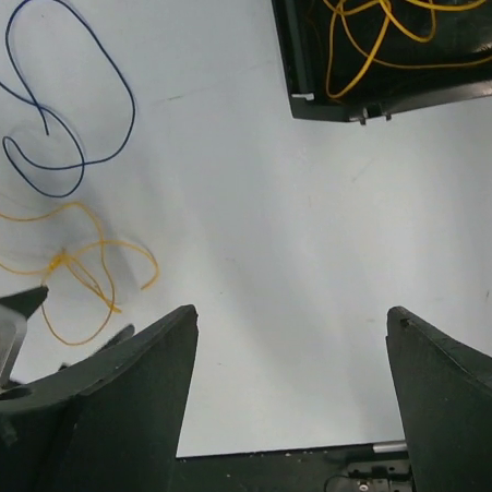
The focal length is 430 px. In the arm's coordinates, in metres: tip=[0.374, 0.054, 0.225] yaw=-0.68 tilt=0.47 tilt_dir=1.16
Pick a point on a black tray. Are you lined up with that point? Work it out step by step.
Black tray: at (295, 55)
Spot straight below the gripper: (329, 175)
Gap right in the image ~ -0.020 m
Gap up in the image ~ 0.085 m
Image right, in the arm's axes = (cos(yaw), sin(yaw)) = (cos(-0.68), sin(-0.68)) = (0.778, -0.629)
Image up, in the arm's axes = (-sin(yaw), cos(yaw)) = (0.629, 0.778)
Move = gap right * image right + gap up * image up = -0.020 * (0.778, -0.629) + 0.085 * (0.629, 0.778) = (0.038, 0.079) m
Goal = tip + move = (0.374, 0.054) + (0.038, 0.079) = (0.412, 0.133) m
Distance to move = sqrt(0.038**2 + 0.079**2) = 0.088 m
Lined up (within 0.02 m)? 0.088 >= 0.02, so no
